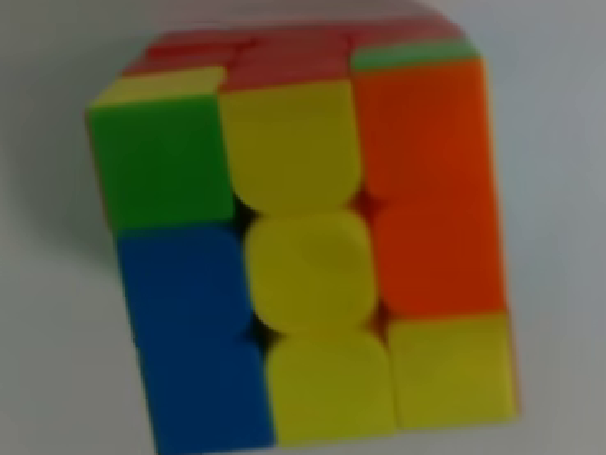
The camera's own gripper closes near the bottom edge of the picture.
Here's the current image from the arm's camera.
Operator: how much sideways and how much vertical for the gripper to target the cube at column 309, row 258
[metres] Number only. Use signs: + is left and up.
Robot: 0.006, 0.011
